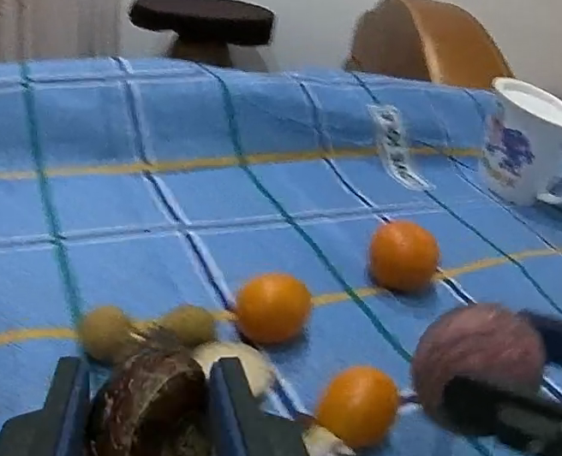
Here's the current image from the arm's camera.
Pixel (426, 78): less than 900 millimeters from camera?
Nope

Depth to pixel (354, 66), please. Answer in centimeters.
216.9 centimeters

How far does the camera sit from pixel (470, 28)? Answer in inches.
56.3 inches

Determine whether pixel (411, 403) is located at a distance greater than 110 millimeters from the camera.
Yep

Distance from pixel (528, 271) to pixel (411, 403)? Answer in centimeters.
18.4 centimeters

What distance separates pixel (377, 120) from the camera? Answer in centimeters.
47.2 centimeters

